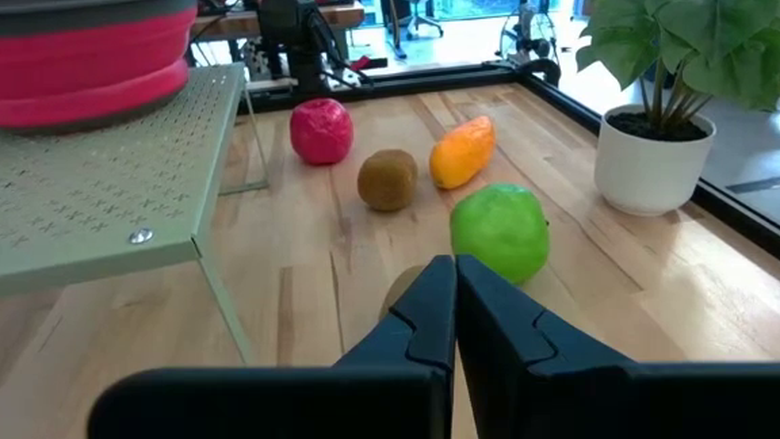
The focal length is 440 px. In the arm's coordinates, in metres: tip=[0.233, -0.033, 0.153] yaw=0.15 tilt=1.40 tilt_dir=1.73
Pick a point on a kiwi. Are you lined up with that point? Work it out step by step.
Kiwi: pixel (387, 171)
Where the gripper would land if lowered straight down: below the picture
Gap right in the picture ≈ -0.049 m
Gap up in the picture ≈ 0.294 m
Picture right, in the arm's axes = (cos(yaw), sin(yaw)) = (cos(0.15), sin(0.15)) = (0.989, 0.149)
Picture up, in the arm's axes = (-sin(yaw), cos(yaw)) = (-0.149, 0.989)
Move = gap right × picture right + gap up × picture up = -0.049 × (0.989, 0.149) + 0.294 × (-0.149, 0.989) = (-0.092, 0.283) m
Goal = tip + move = (0.233, -0.033) + (-0.092, 0.283) = (0.141, 0.250) m
Length of the move = √((-0.092)² + 0.283²) = 0.298 m
Lined up (within 0.02 m)? 0.298 ≥ 0.02, so no
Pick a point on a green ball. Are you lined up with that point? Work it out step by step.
Green ball: pixel (499, 226)
Where the gripper would land if lowered straight down: below the picture
Gap right in the picture ≈ 0.038 m
Gap up in the picture ≈ 0.172 m
Picture right, in the arm's axes = (cos(yaw), sin(yaw)) = (cos(0.15), sin(0.15)) = (0.989, 0.149)
Picture up, in the arm's axes = (-sin(yaw), cos(yaw)) = (-0.149, 0.989)
Move = gap right × picture right + gap up × picture up = 0.038 × (0.989, 0.149) + 0.172 × (-0.149, 0.989) = (0.012, 0.176) m
Goal = tip + move = (0.233, -0.033) + (0.012, 0.176) = (0.245, 0.143) m
Length of the move = √(0.012² + 0.176²) = 0.176 m
Lined up (within 0.02 m)? 0.176 ≥ 0.02, so no
